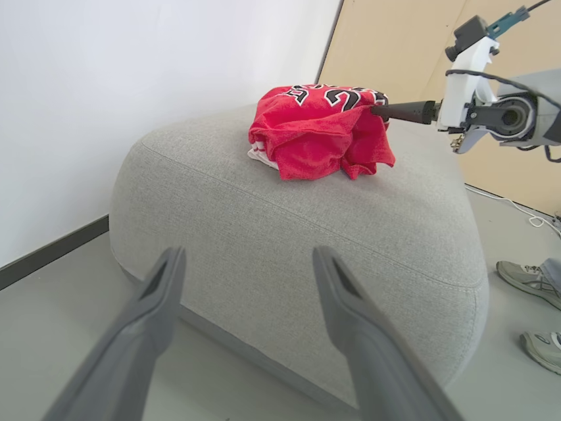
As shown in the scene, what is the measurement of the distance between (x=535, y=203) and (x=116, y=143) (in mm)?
1964

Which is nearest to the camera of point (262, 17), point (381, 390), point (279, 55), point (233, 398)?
point (381, 390)

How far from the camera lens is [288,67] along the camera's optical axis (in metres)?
1.403

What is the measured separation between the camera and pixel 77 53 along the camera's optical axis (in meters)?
0.511

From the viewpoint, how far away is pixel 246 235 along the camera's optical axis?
15.98 inches

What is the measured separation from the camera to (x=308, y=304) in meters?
0.399

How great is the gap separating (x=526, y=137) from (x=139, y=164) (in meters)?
0.501

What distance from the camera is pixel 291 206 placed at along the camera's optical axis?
0.400m

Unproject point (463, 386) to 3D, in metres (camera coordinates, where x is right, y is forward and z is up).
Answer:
(0.370, 0.665, -0.356)

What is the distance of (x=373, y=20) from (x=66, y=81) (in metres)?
1.566

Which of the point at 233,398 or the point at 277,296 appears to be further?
the point at 233,398

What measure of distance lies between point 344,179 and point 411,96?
4.908ft

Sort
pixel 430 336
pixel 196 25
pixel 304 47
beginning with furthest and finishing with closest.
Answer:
pixel 304 47, pixel 196 25, pixel 430 336

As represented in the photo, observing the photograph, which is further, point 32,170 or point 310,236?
point 32,170

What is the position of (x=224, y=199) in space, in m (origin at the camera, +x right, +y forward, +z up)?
(-0.071, 0.412, 0.013)

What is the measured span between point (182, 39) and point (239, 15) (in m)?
0.255

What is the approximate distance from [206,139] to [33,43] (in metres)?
0.296

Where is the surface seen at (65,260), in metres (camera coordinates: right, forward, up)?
(-0.462, 0.657, -0.109)

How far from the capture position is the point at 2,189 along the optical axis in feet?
1.607

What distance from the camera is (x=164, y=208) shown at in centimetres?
43.7

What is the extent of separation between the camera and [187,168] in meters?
0.430

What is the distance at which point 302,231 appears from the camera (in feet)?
1.281

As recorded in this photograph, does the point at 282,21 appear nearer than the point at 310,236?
No
